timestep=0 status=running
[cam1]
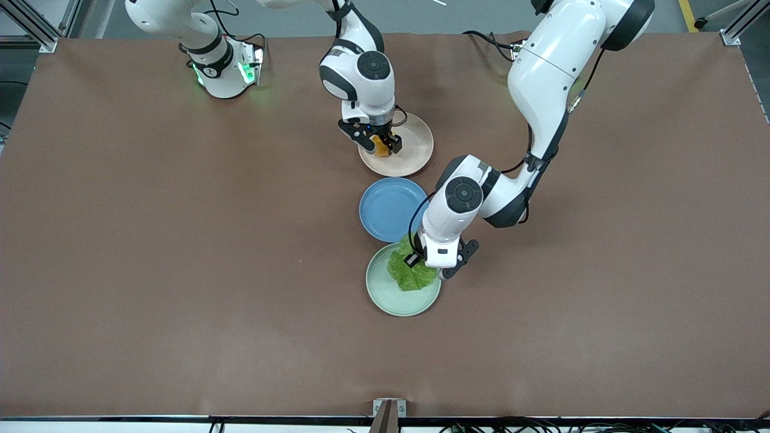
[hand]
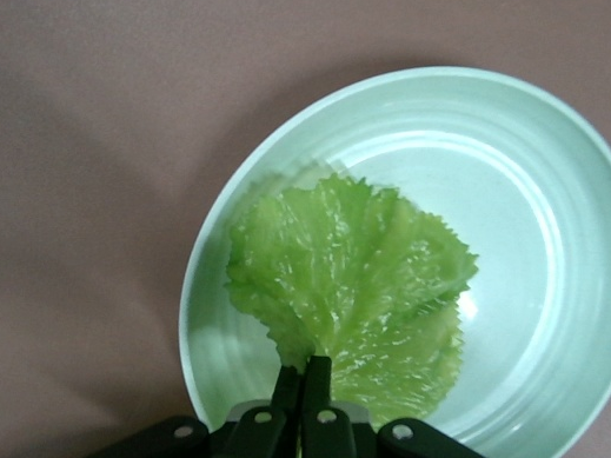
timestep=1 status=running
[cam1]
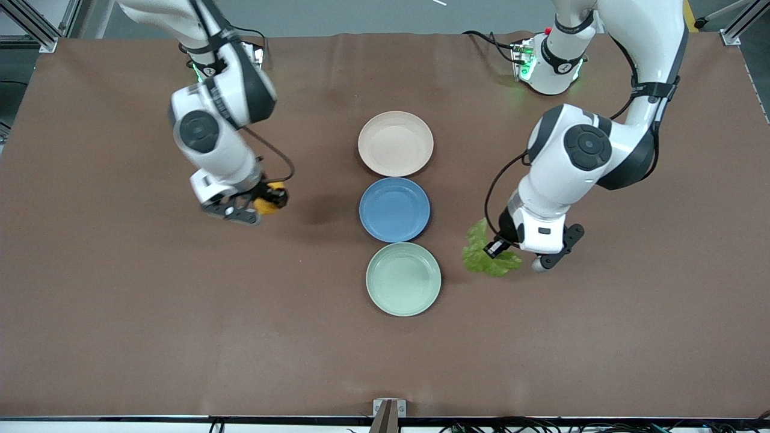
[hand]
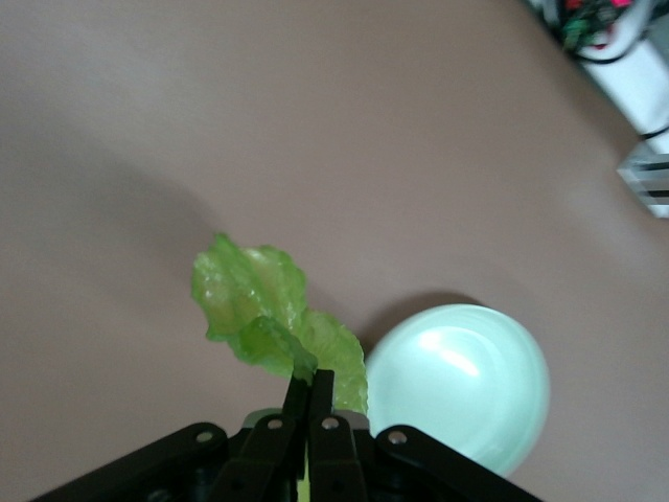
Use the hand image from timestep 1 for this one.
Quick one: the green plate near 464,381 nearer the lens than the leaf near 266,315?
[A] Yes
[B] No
[B] No

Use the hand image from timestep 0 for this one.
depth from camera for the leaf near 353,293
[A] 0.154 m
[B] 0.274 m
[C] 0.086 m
[A] 0.154 m

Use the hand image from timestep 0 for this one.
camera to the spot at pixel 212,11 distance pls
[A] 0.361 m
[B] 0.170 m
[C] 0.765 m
[B] 0.170 m

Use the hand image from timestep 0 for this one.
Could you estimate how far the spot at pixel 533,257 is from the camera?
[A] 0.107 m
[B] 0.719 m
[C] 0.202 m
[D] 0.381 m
[C] 0.202 m

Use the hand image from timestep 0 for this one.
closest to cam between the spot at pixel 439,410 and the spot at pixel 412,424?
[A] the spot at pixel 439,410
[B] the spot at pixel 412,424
[B] the spot at pixel 412,424

